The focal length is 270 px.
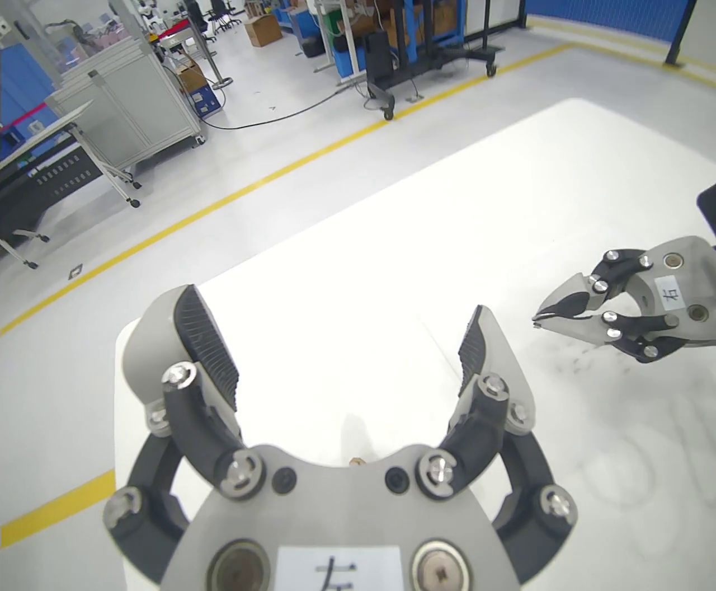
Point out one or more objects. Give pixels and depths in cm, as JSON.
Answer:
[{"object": "key", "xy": [536, 320], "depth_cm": 21.8}]

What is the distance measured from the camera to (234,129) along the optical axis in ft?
9.147

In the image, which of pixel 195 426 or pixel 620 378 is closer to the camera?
pixel 195 426

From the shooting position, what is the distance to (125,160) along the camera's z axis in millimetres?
2558

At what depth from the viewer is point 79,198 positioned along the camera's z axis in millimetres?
2659

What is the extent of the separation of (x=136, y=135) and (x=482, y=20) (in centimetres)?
352.0

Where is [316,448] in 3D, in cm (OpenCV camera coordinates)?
(-3.4, 16.4, 28.4)

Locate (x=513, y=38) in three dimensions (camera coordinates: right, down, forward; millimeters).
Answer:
(1564, -2433, 2318)

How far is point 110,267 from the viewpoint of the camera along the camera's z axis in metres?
1.824

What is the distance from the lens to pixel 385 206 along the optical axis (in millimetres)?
454

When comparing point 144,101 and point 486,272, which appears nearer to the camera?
point 486,272

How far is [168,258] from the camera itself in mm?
1751

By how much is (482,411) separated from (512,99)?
2533 millimetres

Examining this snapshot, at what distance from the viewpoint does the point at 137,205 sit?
7.474 feet

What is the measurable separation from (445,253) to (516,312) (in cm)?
12.0

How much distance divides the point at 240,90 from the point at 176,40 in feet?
3.680

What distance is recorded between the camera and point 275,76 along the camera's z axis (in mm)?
3553

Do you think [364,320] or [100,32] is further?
[100,32]
